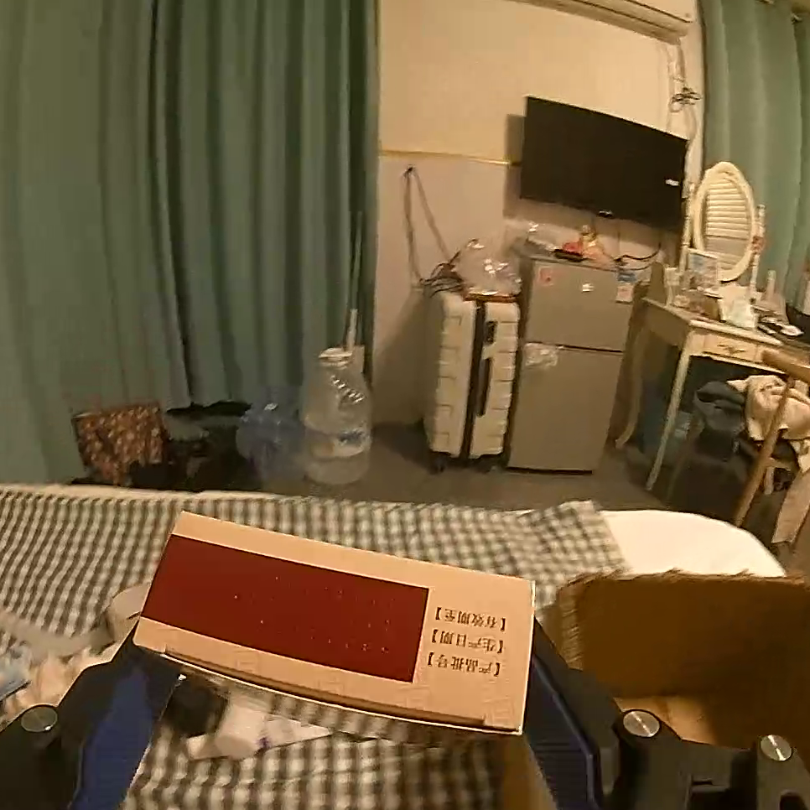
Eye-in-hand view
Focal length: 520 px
Which direction, right or left, would you tug the small fridge near x=576, y=319 to get it farther from the middle of the image?
=> right
Would the centre of the photo get closer to the box near x=259, y=610 if the box near x=259, y=610 were nudged slightly rightward?
=> yes
